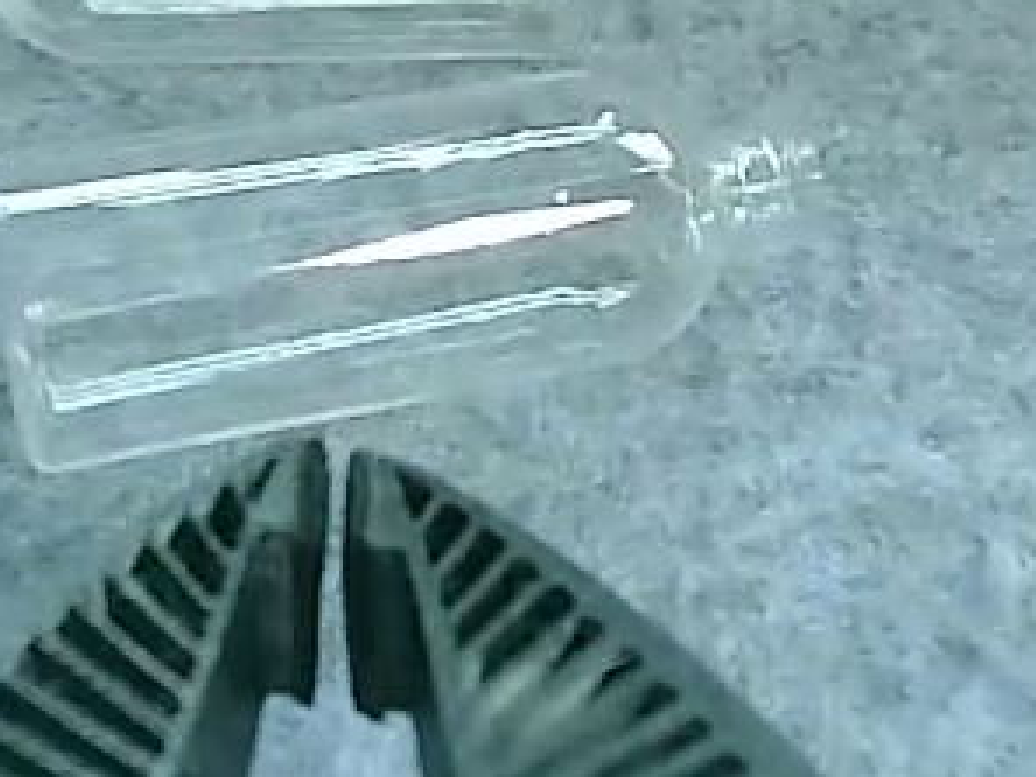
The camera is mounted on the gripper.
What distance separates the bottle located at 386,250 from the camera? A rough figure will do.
24 cm

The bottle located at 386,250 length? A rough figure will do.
12 cm

